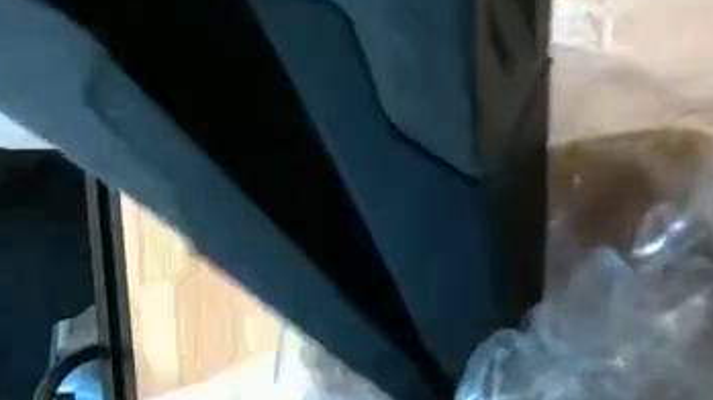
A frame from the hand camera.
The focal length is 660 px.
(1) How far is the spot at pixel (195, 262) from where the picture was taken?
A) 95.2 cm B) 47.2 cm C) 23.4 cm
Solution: C
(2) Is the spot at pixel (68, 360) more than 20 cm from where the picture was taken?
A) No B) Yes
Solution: B
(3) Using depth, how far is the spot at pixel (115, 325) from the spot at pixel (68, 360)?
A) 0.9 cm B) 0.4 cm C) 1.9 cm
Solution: C
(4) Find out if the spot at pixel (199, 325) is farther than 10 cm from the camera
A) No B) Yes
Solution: B
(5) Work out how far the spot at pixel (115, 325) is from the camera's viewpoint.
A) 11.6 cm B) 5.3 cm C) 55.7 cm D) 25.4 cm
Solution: D
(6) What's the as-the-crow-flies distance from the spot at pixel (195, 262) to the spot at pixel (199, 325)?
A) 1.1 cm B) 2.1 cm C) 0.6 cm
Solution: B
